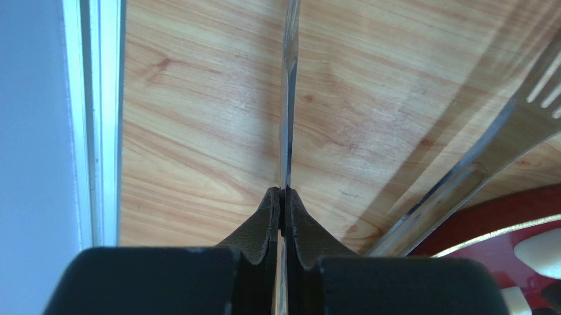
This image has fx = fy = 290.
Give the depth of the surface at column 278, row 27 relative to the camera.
118 millimeters
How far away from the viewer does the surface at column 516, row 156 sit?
138 millimeters
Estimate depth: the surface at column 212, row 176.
162 millimeters
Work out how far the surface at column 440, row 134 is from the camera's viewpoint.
138 millimeters
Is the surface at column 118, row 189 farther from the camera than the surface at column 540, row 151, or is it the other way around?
the surface at column 118, row 189
